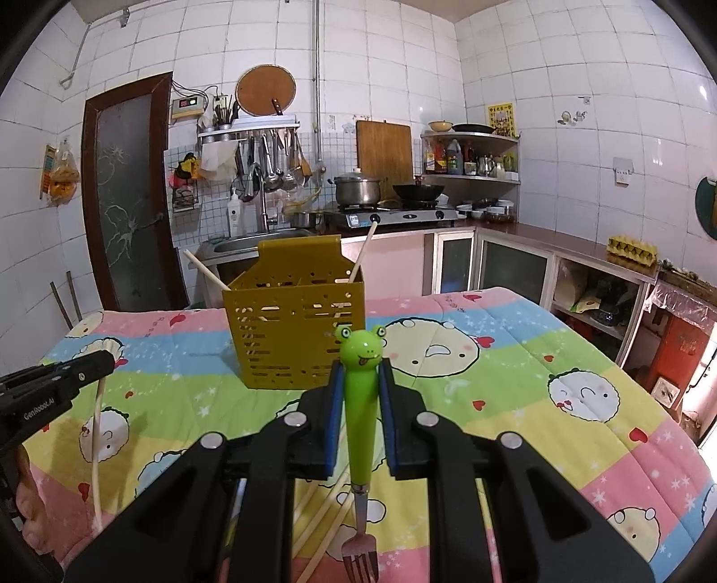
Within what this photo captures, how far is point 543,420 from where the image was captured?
0.215m

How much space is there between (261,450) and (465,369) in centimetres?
30.6

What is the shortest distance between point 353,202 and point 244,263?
2.076ft

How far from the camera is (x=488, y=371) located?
0.306m

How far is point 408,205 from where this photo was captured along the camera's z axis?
155.6 centimetres

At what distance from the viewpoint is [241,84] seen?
1176 mm

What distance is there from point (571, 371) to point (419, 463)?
13.02 inches

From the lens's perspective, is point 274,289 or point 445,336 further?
point 445,336

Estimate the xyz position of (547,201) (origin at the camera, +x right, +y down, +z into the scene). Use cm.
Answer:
(131.0, -65.0, 151.9)

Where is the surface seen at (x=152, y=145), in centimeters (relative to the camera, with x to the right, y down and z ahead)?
(-121.1, -87.0, 109.4)

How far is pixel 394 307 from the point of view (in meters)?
0.481

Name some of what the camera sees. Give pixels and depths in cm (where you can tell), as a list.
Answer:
- green frog-handled fork (359, 404): 10.9 cm
- chopstick (95, 444)

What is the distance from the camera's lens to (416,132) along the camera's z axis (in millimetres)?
1796

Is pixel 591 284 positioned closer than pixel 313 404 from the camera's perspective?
No

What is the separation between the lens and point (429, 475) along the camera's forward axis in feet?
0.202

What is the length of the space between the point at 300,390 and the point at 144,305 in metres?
1.699

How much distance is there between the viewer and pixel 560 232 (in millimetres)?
1484
